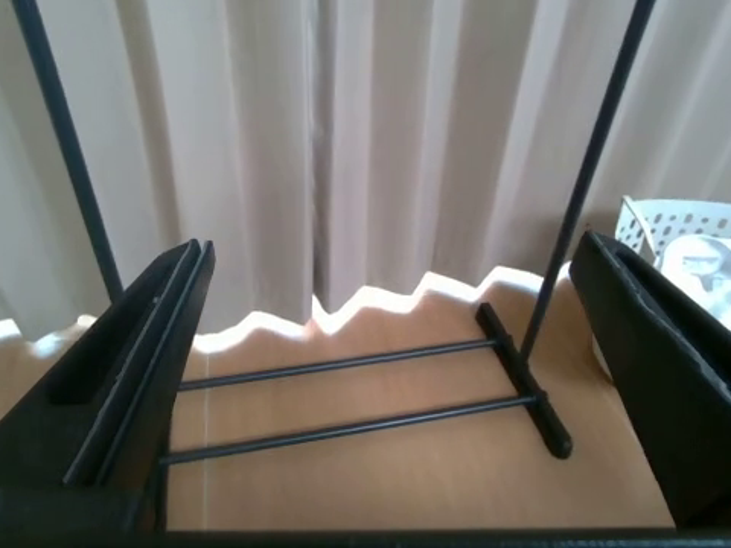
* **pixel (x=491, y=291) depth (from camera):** 132.1 centimeters
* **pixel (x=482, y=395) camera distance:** 105.8 centimeters
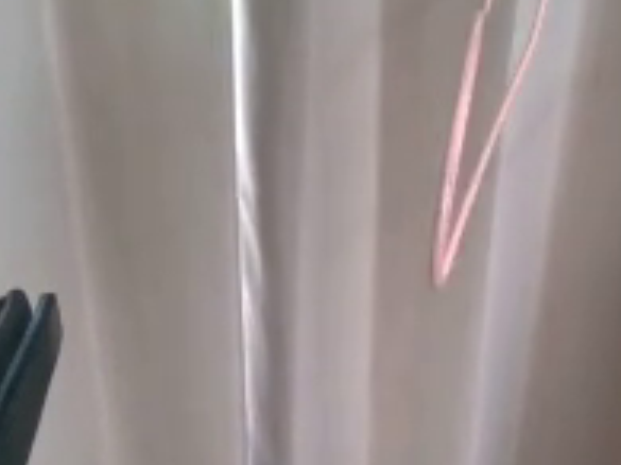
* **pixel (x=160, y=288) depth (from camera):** 85.7 centimeters
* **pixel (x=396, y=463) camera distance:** 105.6 centimeters
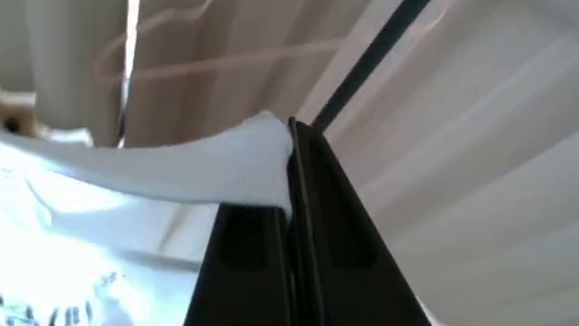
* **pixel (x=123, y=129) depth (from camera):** 118.7 centimeters
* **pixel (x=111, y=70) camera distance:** 100.6 centimeters
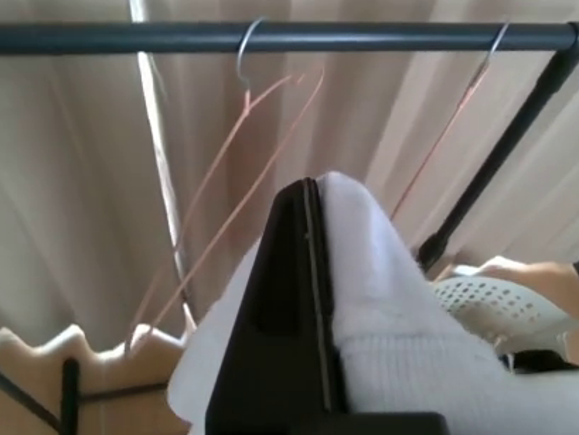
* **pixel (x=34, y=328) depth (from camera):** 124.9 centimeters
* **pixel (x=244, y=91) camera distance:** 72.7 centimeters
